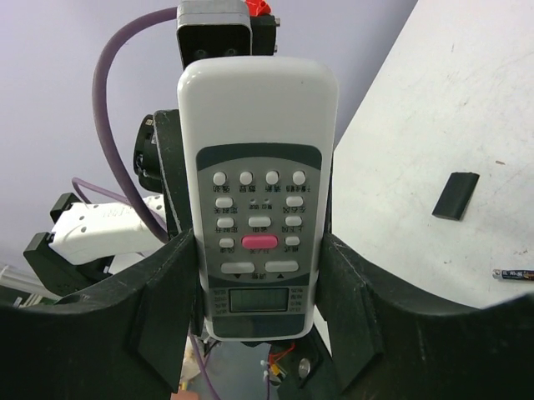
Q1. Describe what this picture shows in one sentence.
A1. A robot's black gripper holds a white remote control upside down beside a pale tabletop, with another robot arm and cables in the background.

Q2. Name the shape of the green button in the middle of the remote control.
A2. The button is pink, and it's a rounded oblong.

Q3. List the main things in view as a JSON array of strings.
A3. ["white remote control", "black gripper fingers", "purple cable", "white and black robot arm", "pale tabletop", "small black rectangular object", "battery"]

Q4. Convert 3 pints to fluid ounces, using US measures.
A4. Three US pints is 48 US fluid ounces.

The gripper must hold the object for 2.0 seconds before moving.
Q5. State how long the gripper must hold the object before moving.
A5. It must hold the object for 2.0 seconds.

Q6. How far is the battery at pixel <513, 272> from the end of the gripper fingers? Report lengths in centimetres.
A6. 29.2 centimeters.

